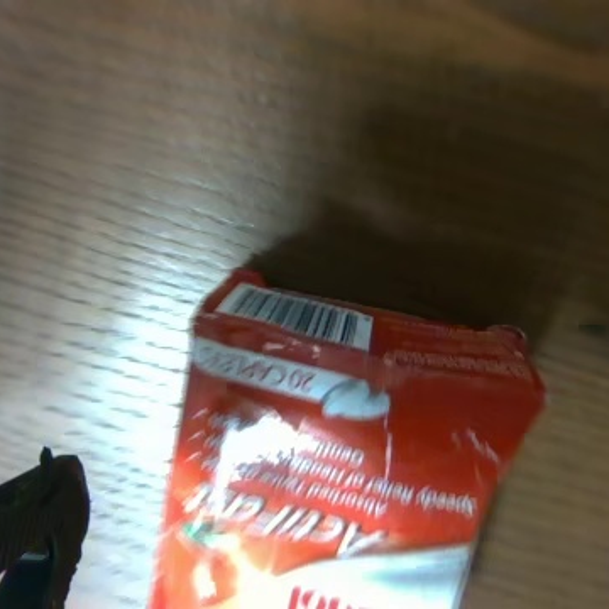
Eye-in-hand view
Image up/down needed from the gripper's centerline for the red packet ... Up
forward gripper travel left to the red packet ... 14 mm
